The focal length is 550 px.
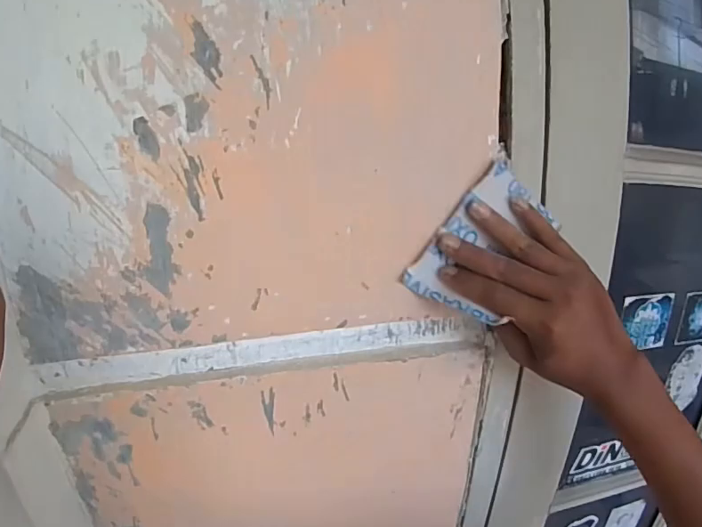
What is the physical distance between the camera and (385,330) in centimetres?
37.7

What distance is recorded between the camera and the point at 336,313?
34.8 cm

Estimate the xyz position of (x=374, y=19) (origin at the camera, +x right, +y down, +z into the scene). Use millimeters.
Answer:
(17, -138, 287)

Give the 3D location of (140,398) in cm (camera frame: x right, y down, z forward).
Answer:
(-13.9, 8.7, 33.5)

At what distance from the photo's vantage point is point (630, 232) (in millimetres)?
2411

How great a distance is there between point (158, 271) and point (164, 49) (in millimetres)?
130

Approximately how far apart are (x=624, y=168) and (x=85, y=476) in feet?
1.516

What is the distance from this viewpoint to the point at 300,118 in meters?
0.298

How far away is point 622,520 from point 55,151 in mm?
704

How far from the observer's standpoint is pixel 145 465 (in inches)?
13.95

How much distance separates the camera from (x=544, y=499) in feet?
1.620

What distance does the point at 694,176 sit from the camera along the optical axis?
15.73 inches

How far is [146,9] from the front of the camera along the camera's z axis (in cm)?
25.6

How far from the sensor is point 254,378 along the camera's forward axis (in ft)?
1.153

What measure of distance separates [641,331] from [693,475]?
0.605 ft

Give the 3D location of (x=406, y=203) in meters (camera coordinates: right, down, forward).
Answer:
(0.034, -0.037, 0.332)
